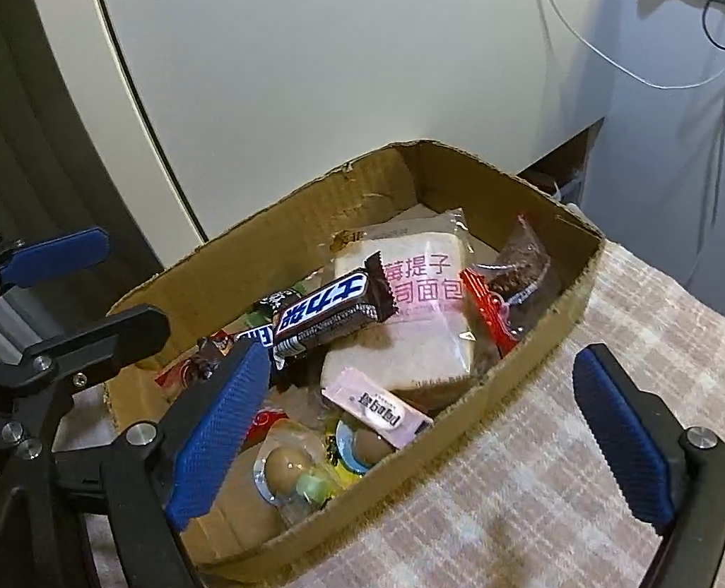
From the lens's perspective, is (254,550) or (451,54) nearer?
(254,550)

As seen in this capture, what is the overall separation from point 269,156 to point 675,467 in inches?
13.15

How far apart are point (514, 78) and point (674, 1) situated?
28.4 cm

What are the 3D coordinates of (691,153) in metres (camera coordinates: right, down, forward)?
(0.493, -0.197, 0.497)

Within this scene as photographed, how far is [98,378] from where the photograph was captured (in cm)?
11.9

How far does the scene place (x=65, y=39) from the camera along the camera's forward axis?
0.185 m

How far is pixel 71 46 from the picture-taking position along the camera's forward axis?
190 mm

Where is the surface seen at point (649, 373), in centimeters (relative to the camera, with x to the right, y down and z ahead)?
(16.3, 5.3, 21.2)

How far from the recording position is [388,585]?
0.177m

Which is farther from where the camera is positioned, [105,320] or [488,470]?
[488,470]

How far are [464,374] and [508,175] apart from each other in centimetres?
12.8

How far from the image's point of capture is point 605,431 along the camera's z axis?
0.284ft

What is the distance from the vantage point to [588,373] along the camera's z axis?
98mm

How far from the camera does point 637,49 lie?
47.6cm

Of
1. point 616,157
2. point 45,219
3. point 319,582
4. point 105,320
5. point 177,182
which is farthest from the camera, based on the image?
point 616,157

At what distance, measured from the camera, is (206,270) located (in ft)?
0.880

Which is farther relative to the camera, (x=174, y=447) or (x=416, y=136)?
(x=416, y=136)

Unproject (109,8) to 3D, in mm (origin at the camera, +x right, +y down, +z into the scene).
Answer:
(-166, -166, 194)

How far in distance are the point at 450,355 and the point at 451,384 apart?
0.015m

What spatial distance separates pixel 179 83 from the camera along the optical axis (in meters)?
0.255

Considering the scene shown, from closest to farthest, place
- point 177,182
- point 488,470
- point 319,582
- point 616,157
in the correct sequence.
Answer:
1. point 319,582
2. point 488,470
3. point 177,182
4. point 616,157

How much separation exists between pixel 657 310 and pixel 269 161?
0.307 meters

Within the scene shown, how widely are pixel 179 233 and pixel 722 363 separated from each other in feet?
1.283
